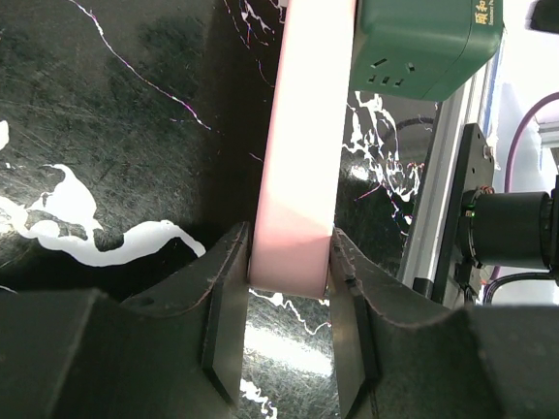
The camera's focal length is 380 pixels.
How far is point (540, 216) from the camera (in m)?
0.283
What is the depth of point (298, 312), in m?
0.186
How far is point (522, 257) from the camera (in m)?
0.290
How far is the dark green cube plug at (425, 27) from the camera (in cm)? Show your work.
Real size ≈ 5.6 cm
Opposite edges: (356, 27), (502, 27)
Apparent size = 502 − 356 = 146 px
Distance = focal length × real size ÷ apparent size = 380 × 5.6 ÷ 146 = 14.6 cm
